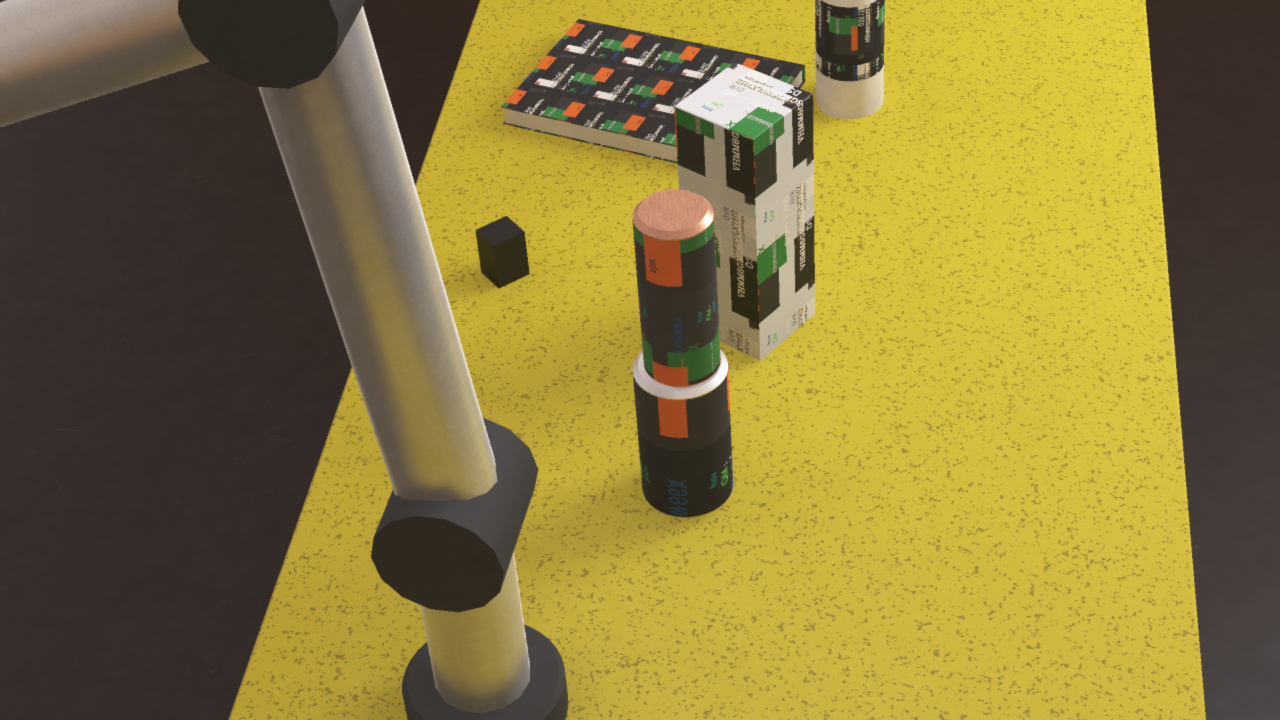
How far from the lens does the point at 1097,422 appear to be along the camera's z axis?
1594mm

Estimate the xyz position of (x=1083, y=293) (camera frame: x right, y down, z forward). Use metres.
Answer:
(0.351, -0.053, 1.707)

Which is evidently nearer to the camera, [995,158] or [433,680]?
[433,680]

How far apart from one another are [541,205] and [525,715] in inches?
23.21

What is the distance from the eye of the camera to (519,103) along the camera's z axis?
1.925 meters

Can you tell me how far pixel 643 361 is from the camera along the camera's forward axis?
147.8cm

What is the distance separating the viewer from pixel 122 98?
3.460 meters

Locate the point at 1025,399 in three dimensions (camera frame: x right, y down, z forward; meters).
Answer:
(0.289, 0.030, 1.618)

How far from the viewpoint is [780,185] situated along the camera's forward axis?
5.205ft

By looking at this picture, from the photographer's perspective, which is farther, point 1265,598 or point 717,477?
point 1265,598

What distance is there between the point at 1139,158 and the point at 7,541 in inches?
61.01

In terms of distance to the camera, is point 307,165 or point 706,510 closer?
point 307,165

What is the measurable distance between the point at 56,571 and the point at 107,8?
1705 millimetres

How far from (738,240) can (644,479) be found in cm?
19.8

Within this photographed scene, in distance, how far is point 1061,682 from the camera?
1409mm

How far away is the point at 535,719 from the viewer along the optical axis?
137.0cm

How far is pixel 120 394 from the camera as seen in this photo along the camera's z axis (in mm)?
2909
